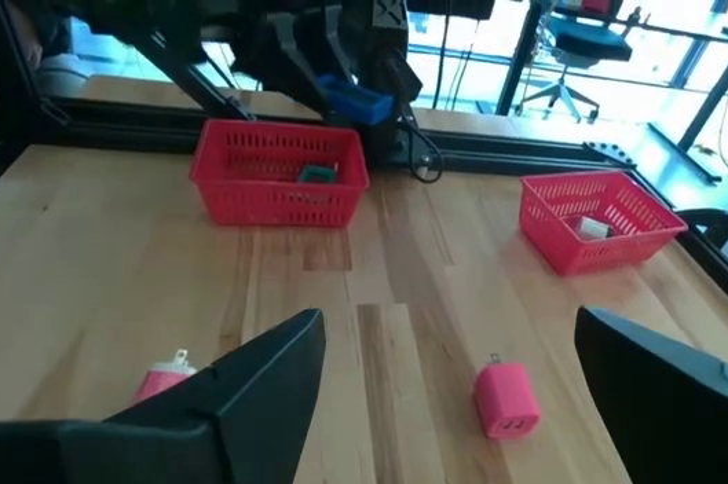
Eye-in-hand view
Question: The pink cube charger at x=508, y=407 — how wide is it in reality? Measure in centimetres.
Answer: To grasp the pink cube charger at x=508, y=407, the gripper must open about 4 centimetres.

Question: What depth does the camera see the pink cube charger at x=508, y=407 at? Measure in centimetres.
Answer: From the lens, the pink cube charger at x=508, y=407 is about 29 centimetres away.

